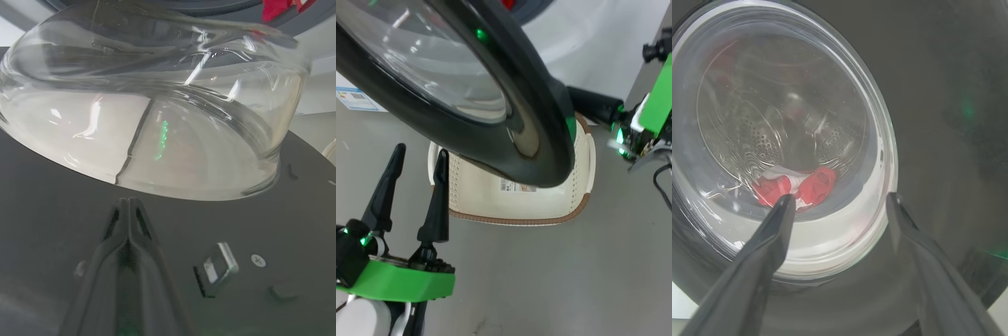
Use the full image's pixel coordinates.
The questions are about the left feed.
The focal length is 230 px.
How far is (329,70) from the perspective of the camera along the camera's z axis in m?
0.371

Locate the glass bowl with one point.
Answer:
(149,116)

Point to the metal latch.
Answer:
(219,268)

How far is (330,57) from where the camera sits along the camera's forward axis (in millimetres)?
344

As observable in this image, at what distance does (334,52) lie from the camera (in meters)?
0.333

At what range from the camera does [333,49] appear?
0.326 m
